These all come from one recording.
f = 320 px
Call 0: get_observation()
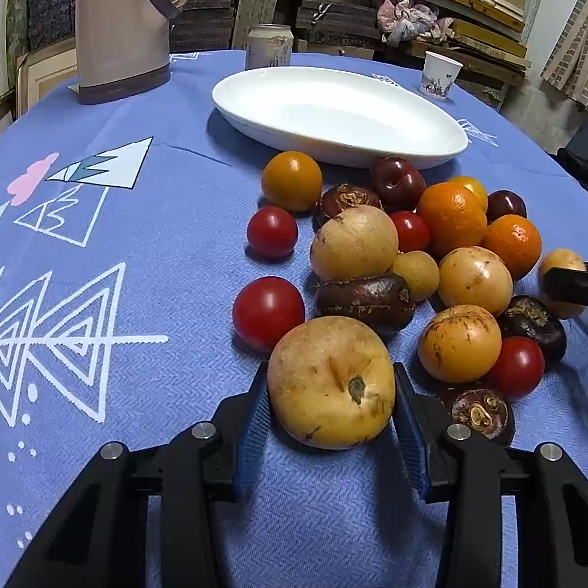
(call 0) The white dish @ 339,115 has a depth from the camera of 31.5 centimeters.
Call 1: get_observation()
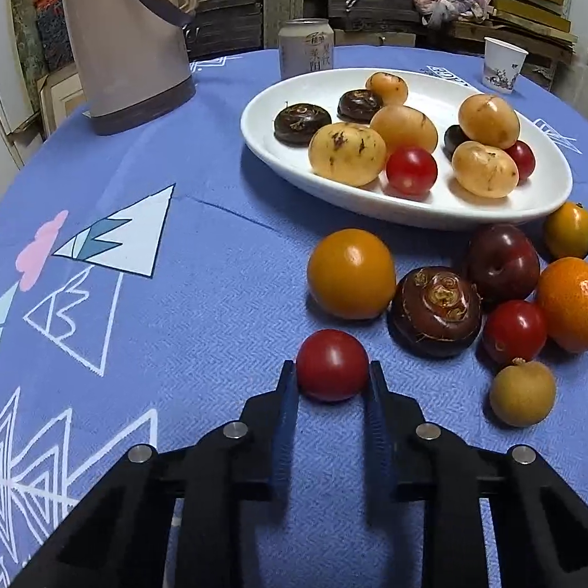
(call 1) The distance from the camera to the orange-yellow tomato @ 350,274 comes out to 12.5 centimeters.
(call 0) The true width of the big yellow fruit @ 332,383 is 4.2 centimeters.
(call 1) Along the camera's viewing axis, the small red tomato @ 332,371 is 11.0 centimeters out.
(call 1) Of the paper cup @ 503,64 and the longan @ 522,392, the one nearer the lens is the longan.
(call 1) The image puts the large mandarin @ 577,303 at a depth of 10.7 centimeters.
